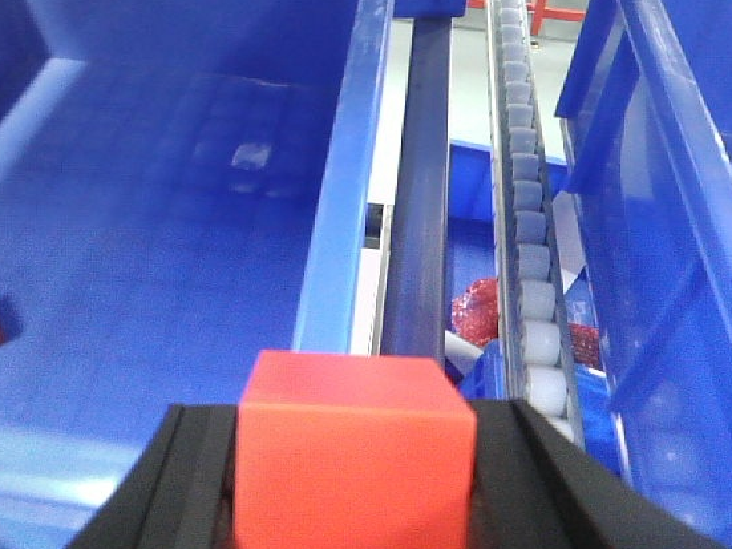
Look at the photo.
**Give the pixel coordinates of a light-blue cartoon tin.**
I can't see the light-blue cartoon tin here.

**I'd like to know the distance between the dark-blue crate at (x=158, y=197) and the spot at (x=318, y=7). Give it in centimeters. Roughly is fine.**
About 21 cm, straight-line.

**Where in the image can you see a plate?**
I don't see the plate anywhere in the frame.

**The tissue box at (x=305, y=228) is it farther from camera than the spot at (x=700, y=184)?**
I can't tell, because I don't see any tissue box.

